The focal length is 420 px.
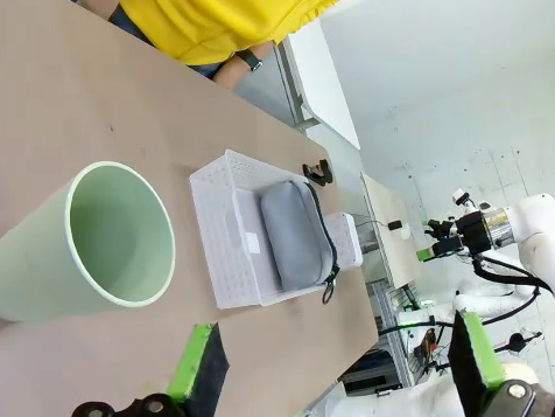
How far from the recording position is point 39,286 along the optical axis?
22.5 centimetres

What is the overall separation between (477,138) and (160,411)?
3732mm

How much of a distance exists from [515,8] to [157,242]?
10.038 ft

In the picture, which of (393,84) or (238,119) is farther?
(393,84)

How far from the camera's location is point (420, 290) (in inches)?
115.34

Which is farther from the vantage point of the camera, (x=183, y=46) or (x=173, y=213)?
(x=183, y=46)

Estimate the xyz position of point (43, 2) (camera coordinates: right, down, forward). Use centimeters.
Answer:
(-28.4, -24.2, 41.0)

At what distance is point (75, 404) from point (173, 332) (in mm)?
163

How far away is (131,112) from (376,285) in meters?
1.783

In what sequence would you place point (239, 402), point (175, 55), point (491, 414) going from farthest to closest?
point (175, 55), point (239, 402), point (491, 414)

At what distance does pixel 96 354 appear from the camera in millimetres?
363

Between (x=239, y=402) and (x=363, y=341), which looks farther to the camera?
(x=363, y=341)

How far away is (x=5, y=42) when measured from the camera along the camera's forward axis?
35.2 centimetres

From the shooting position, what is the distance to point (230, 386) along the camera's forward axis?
1.716 ft

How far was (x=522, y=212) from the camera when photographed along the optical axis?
2.669 feet

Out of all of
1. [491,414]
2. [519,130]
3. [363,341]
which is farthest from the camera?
[519,130]

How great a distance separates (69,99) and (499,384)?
1.544 ft

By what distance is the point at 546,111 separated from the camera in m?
3.066

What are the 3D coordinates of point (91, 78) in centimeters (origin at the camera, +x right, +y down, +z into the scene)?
(-22.7, -15.5, 46.3)

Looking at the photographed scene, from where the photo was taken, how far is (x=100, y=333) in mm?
377

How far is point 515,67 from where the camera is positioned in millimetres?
3158

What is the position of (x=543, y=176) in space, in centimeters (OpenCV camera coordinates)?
(223.0, -25.7, 305.1)

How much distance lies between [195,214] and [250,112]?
0.333 m
